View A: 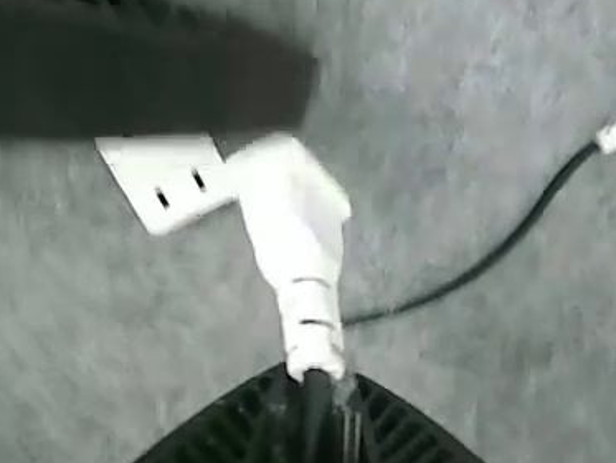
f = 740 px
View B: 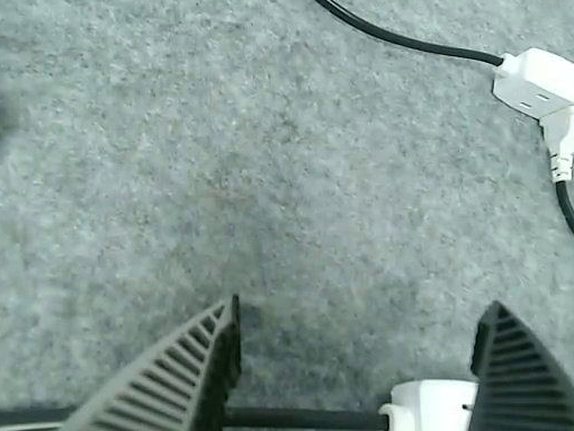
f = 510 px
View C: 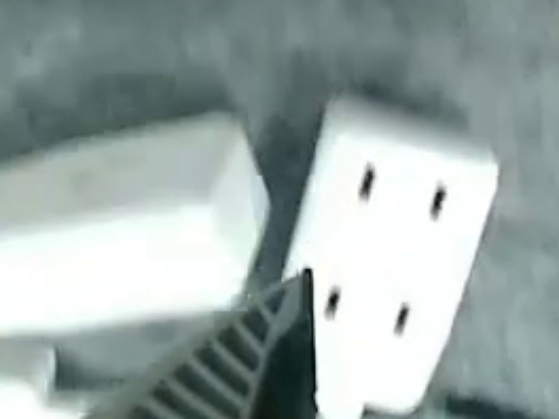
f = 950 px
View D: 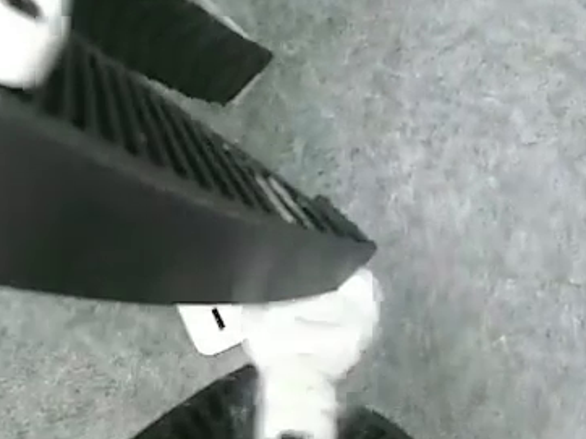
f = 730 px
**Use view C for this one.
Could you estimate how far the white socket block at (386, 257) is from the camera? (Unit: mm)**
161 millimeters.

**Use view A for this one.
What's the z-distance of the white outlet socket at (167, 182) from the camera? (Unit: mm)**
227 millimeters.

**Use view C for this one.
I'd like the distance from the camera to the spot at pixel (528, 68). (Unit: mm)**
165 millimeters.

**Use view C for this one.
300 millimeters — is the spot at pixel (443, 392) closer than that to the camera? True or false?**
True.

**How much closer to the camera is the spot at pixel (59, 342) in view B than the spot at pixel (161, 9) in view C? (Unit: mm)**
24 millimeters.

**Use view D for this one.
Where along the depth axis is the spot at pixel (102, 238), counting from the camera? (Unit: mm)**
78 millimeters.

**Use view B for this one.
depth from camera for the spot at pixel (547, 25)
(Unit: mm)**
335 millimeters.

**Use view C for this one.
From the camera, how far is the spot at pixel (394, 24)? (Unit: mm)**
164 millimeters.

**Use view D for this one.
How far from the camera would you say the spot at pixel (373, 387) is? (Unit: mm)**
247 millimeters.

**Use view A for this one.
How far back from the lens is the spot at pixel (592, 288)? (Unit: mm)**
277 millimeters.

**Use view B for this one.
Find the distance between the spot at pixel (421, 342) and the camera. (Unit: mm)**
195 millimeters.

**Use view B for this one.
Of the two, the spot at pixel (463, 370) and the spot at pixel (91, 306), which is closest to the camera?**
The spot at pixel (91, 306).

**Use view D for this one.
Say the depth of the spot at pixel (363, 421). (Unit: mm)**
111 millimeters.

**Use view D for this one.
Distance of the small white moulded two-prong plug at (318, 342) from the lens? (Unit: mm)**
113 millimeters.

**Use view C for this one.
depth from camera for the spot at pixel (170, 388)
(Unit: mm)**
105 millimeters.

